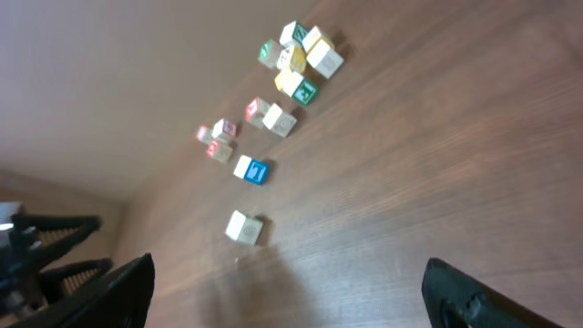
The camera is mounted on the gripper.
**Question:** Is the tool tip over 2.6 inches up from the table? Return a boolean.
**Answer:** true

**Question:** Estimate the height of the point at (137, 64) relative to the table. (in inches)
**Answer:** 6.9

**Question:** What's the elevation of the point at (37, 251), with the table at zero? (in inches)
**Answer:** 8.1

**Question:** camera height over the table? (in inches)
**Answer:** 8.7

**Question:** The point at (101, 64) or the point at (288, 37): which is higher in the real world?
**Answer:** point at (101, 64)

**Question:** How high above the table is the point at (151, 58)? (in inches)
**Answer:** 6.3

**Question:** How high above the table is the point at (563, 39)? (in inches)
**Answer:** 0.0

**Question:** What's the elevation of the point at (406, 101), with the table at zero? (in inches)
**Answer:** 0.0

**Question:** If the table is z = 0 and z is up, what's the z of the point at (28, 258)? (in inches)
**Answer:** 8.2

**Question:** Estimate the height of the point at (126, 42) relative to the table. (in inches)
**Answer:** 8.2

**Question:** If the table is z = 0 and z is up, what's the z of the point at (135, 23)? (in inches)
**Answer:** 8.2

